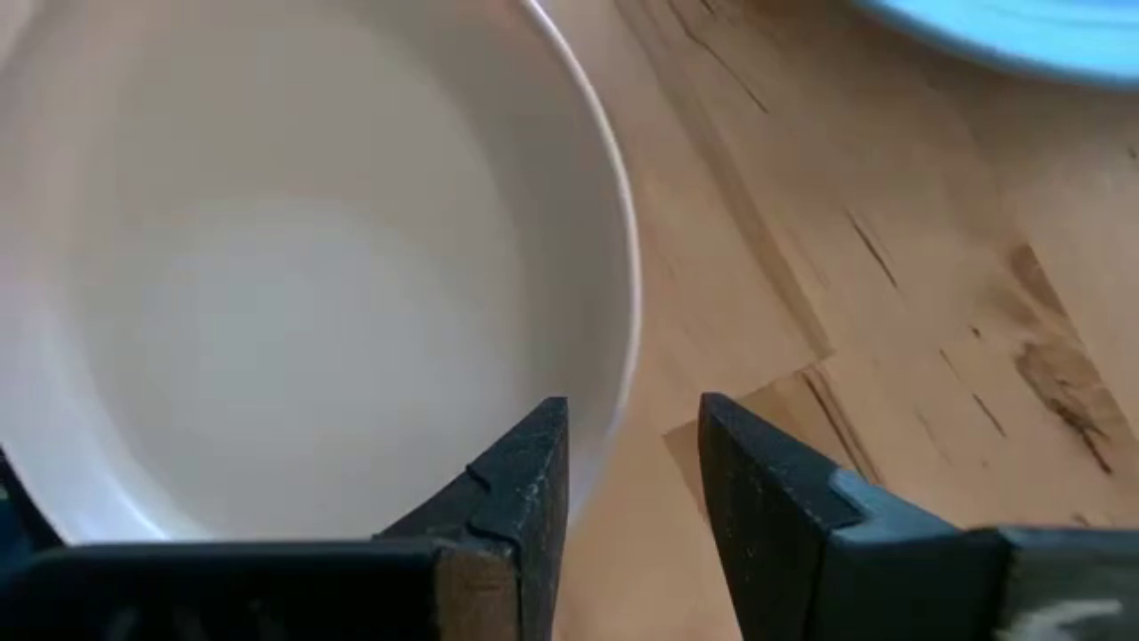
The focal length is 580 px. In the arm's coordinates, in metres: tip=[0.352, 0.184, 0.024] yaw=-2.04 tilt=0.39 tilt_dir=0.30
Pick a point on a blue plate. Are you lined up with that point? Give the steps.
Blue plate: pixel (1061, 38)
Spot straight below the gripper: (660, 387)
Error right in the image ≈ 0.069 m
Error up in the image ≈ 0.066 m
Image right, in the arm's axes = (cos(yaw), sin(yaw)) = (cos(-2.04), sin(-2.04)) = (-0.452, -0.892)
Image up, in the arm's axes = (-sin(yaw), cos(yaw)) = (0.892, -0.452)
Move = error right × image right + error up × image up = 0.069 × (-0.452, -0.892) + 0.066 × (0.892, -0.452) = (0.028, -0.091) m
New position = tip + move = (0.352, 0.184) + (0.028, -0.091) = (0.380, 0.093) m
Length of the move = √(0.028² + (-0.091)²) = 0.095 m
Lined up (within 0.02 m)? 0.095 ≥ 0.02, so no
